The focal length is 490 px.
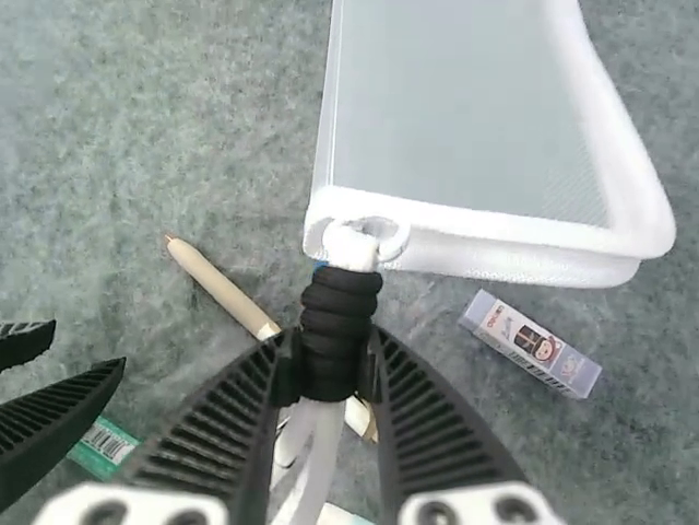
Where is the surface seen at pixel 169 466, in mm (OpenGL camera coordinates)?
(-32, -35, -85)

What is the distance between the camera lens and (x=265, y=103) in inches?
10.47

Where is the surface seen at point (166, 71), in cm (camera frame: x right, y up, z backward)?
(-10.7, 10.7, -27.6)

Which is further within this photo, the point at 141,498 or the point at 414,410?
the point at 414,410

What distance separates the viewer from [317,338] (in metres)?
0.128

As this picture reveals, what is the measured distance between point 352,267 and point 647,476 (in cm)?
16.5

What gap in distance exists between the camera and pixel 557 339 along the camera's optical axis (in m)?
0.211

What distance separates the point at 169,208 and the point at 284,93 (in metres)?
0.087

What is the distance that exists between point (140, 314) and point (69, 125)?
11.8 cm

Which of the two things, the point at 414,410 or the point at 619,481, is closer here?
the point at 414,410

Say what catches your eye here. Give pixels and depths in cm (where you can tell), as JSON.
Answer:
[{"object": "beige pen", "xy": [224, 291], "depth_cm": 23.0}, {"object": "translucent white pouch", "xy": [470, 120]}]

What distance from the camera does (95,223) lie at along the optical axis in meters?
0.251

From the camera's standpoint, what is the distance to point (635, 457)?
20.7cm

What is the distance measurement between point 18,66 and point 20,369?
176 mm

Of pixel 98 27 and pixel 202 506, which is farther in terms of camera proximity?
pixel 98 27

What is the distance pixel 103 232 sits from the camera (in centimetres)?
24.9

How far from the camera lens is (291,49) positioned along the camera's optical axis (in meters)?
0.277

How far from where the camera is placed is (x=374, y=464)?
0.212 metres
